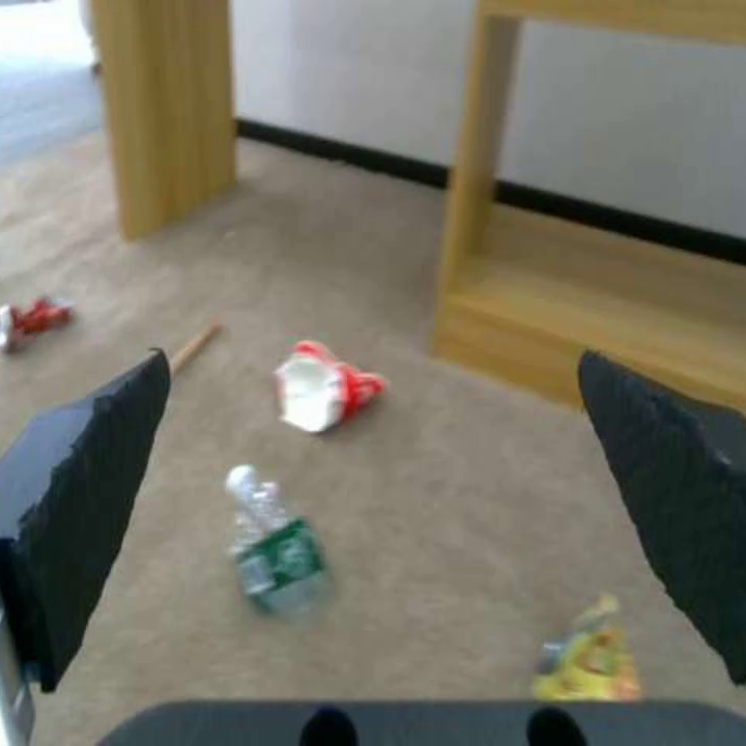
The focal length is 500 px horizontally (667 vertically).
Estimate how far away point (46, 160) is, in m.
1.36
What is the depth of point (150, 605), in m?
0.50
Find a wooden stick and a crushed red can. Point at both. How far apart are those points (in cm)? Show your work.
Wooden stick: at (198, 343), depth: about 79.6 cm
Crushed red can: at (319, 386), depth: about 66.6 cm
Difference in the image plane: about 20.4 cm
Depth difference = 79.6 - 66.6 = 13.0 cm
Total distance = sqrt(difference in the image plane^2 + depth difference^2) = sqrt(20.4^2 + 13.0^2) = 24.2 cm
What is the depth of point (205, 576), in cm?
52.6
